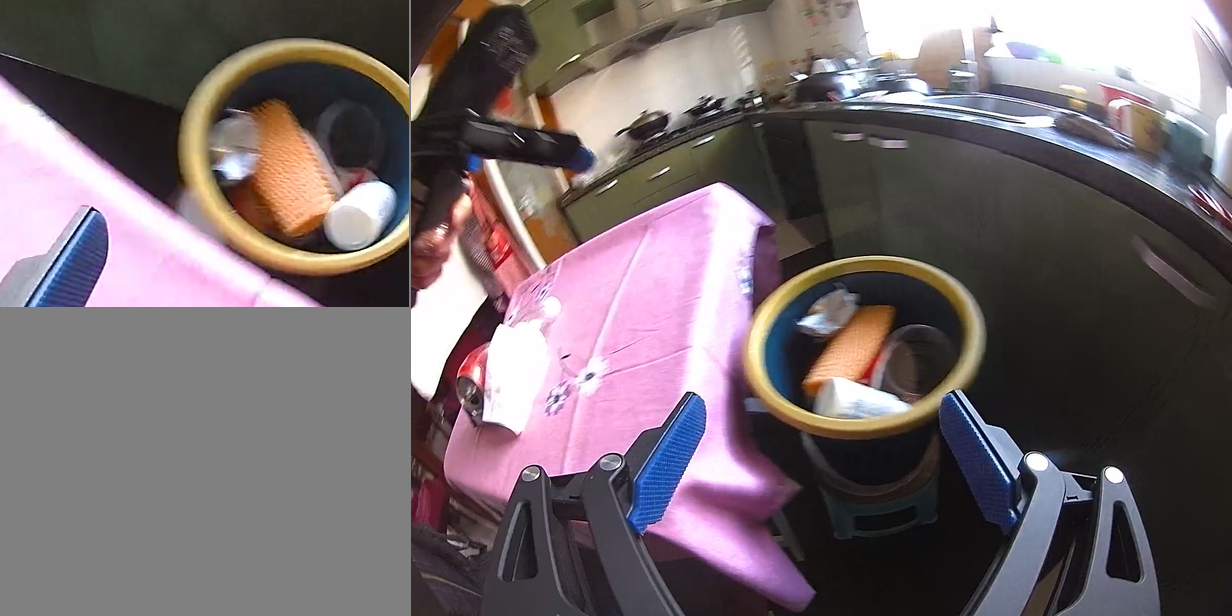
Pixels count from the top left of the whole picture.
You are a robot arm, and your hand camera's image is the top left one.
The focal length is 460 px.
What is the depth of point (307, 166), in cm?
45.0
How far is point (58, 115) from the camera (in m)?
1.08
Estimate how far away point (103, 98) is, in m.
1.11
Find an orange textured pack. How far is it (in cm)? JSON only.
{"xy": [293, 176], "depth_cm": 44.6}
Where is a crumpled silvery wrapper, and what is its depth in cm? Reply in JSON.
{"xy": [234, 149], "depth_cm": 45.0}
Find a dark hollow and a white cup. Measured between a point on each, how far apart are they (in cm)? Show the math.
Dark hollow: at (349, 131), depth ≈ 48.4 cm
White cup: at (361, 214), depth ≈ 39.8 cm
Difference across the image ≈ 6.9 cm
Depth difference = 48.4 - 39.8 = 8.6 cm
Straight-line distance = √(difference across the image² + depth difference²) = √(6.9² + 8.6²) = 11.0 cm
